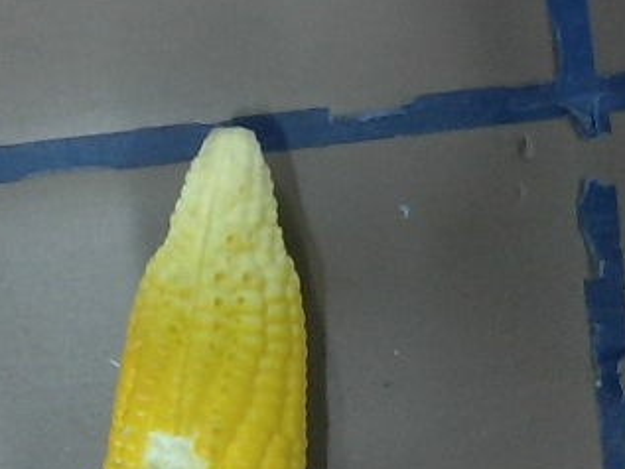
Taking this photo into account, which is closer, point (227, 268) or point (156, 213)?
point (227, 268)

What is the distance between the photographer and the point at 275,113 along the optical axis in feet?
0.770

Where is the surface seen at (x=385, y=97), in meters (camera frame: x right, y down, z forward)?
(0.018, -0.035, 0.235)

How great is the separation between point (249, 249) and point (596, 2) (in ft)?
0.352

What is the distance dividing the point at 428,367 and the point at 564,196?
0.182ft

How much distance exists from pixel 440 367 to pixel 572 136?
0.221ft

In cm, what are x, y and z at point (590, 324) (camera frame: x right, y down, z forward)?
(7.0, 2.2, 24.1)

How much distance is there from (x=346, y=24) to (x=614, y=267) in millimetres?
91

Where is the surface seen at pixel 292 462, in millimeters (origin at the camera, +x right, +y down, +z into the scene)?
(-5, 52, 214)

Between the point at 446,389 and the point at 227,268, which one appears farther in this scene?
the point at 446,389

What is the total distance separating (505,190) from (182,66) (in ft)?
0.290

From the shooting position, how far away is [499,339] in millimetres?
241

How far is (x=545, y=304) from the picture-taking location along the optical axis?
0.789 ft

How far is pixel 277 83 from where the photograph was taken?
234mm

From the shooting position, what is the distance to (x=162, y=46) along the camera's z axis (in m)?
0.232

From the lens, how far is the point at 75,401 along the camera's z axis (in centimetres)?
24.2

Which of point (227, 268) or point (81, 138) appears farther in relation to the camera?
point (81, 138)

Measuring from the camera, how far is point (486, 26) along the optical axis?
23.3 centimetres

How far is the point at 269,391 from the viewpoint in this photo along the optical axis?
0.206m

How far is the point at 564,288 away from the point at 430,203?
0.040 metres

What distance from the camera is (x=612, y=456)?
0.245 m
